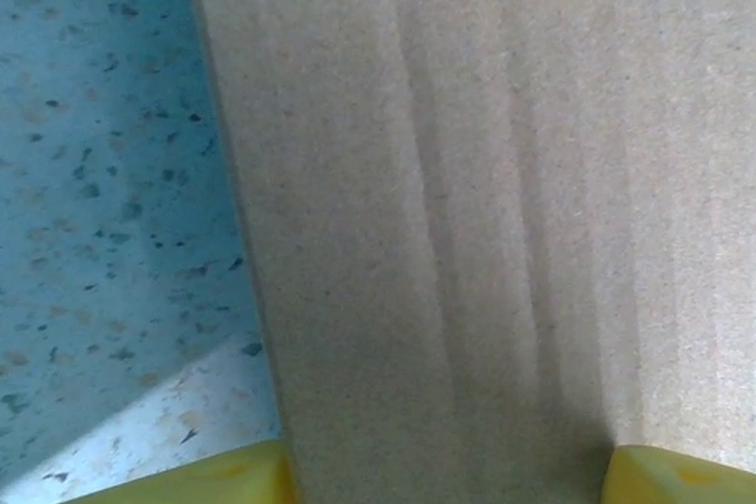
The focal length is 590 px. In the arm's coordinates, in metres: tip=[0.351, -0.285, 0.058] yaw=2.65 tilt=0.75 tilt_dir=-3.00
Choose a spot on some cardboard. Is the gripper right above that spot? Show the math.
Cardboard: pixel (583, 159)
Going straight down, the gripper lands at: (459, 471)
Gap right in the picture ≈ 0.017 m
Gap up in the picture ≈ 0.049 m
Picture right, in the arm's axes = (cos(yaw), sin(yaw)) = (cos(2.65), sin(2.65)) = (-0.882, 0.472)
Picture up, in the arm's axes = (-sin(yaw), cos(yaw)) = (-0.472, -0.882)
Move = gap right × picture right + gap up × picture up = 0.017 × (-0.882, 0.472) + 0.049 × (-0.472, -0.882) = (-0.038, -0.035) m
Target = tip + move = (0.351, -0.285) + (-0.038, -0.035) = (0.313, -0.320) m
Distance to move = √((-0.038)² + (-0.035)²) = 0.052 m
Lined up (within 0.02 m)? 0.052 ≥ 0.02, so no
